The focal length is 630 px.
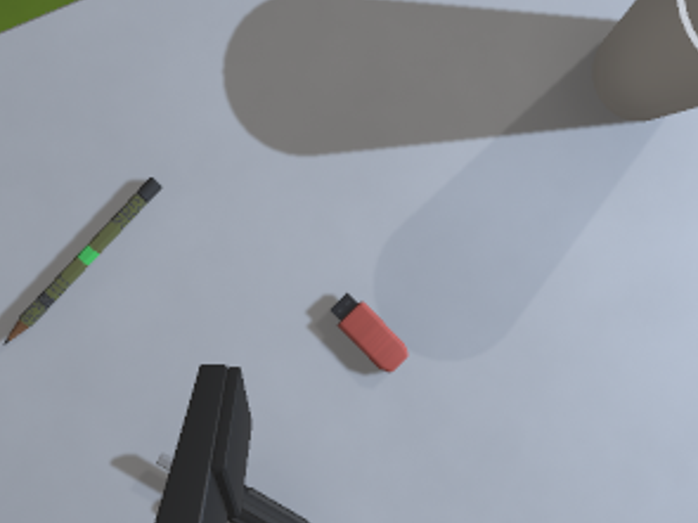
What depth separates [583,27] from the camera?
0.374 metres

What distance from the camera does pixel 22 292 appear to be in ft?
1.115

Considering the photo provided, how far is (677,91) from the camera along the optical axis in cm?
30.9

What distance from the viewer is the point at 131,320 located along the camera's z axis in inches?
13.53

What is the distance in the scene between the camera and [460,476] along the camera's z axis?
0.353 metres

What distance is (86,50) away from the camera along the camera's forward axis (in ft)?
1.151

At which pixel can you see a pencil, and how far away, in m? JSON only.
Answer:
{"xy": [86, 256], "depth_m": 0.336}

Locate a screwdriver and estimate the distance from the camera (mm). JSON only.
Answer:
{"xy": [266, 519], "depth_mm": 322}

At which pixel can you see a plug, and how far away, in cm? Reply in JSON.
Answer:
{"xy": [370, 334], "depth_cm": 34.4}

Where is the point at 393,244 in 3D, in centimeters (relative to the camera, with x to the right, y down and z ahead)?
(2.5, -0.8, 35.8)

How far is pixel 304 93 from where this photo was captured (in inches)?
14.13

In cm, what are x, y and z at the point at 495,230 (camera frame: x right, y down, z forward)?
(8.3, -1.6, 36.3)

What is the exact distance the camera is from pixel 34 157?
34.5 centimetres
